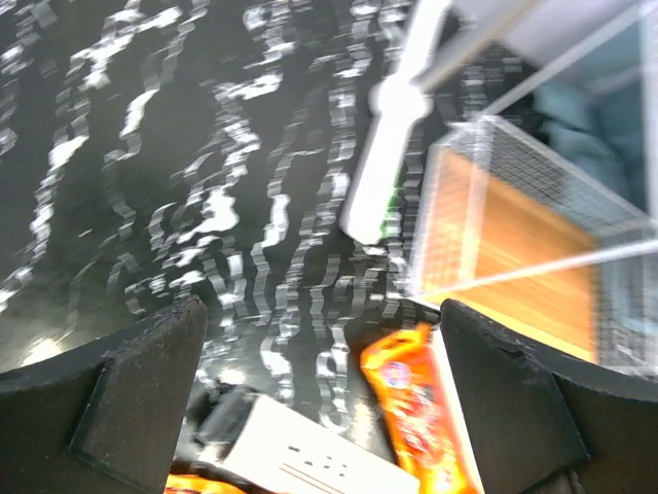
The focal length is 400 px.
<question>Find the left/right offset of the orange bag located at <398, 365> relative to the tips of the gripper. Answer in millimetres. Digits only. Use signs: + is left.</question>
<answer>-65</answer>
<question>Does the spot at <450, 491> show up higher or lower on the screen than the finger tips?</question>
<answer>lower</answer>
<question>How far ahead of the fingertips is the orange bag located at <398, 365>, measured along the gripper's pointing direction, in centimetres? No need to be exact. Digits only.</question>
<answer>8</answer>
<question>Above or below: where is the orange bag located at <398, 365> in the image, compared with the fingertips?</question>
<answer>below</answer>
